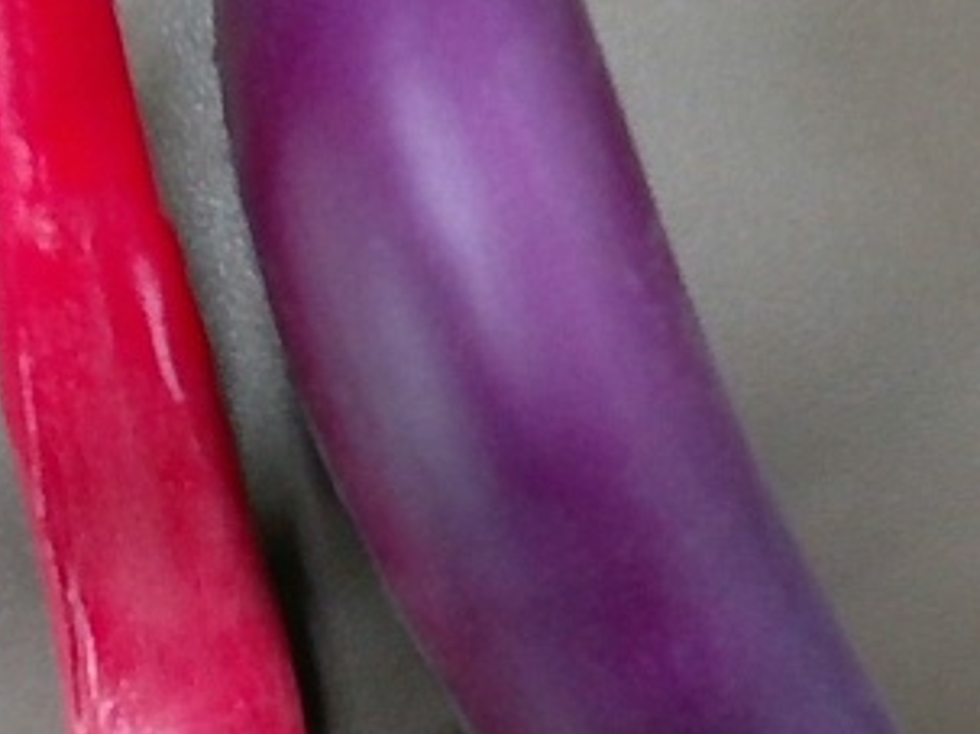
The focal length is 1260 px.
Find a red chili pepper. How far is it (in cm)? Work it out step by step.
Pixel: (166, 677)
Endpoints: (30, 517), (240, 480)
Size in pixels = sqrt((240 - 30)^2 + (517 - 480)^2) = 213 px
Real size ≈ 2.1 cm
Distance from the camera = focal length * real size / size in pixels = 1260 * 2.1 / 213 = 12.4 cm
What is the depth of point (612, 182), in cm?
11.1
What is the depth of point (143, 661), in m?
0.126
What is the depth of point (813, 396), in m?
0.150
